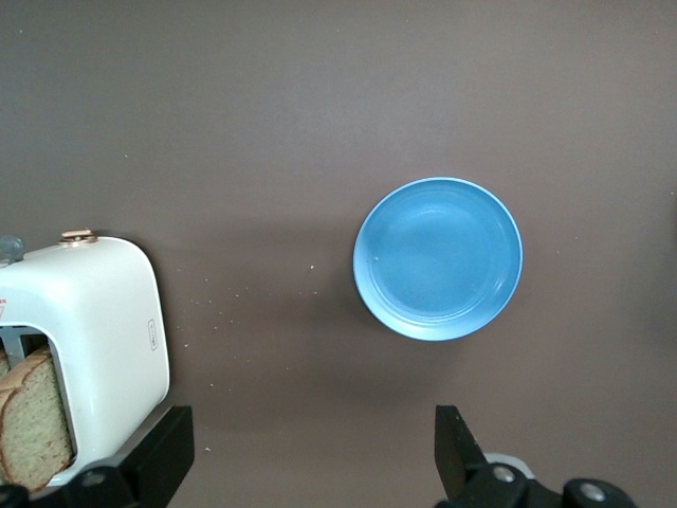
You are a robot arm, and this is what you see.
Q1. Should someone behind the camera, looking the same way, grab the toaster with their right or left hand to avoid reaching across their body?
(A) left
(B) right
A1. A

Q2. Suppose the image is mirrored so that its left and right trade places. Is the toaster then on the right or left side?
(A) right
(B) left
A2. A

